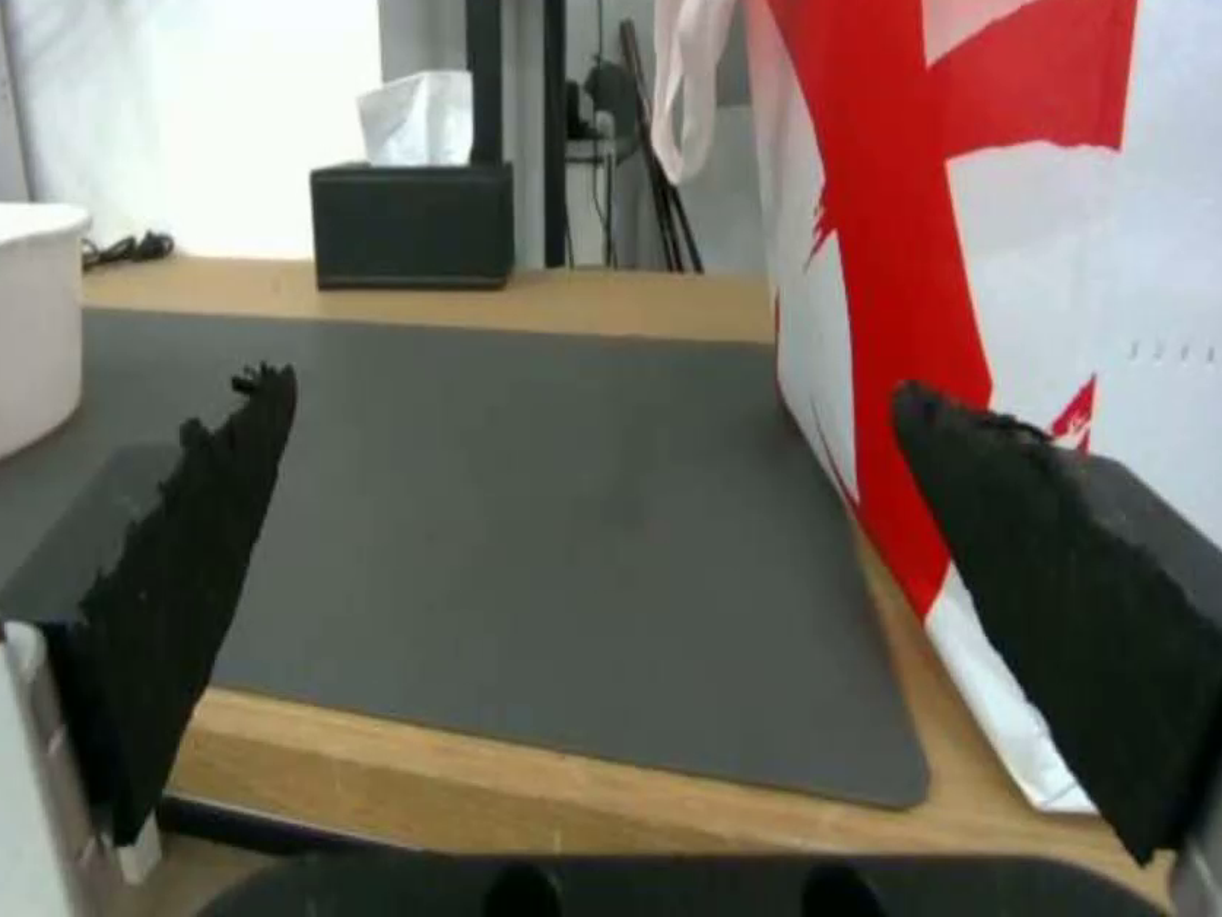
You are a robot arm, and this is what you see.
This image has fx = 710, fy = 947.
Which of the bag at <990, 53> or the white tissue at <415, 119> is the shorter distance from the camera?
bag

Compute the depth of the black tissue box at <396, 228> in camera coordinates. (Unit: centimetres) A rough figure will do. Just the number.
74

